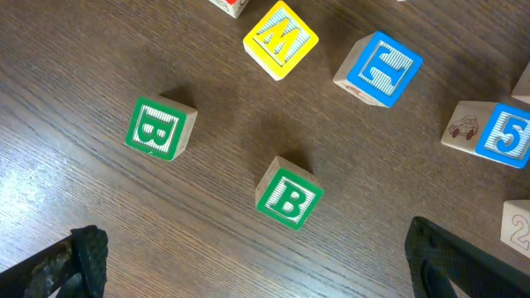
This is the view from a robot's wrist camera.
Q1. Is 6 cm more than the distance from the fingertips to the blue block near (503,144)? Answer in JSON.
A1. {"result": false}

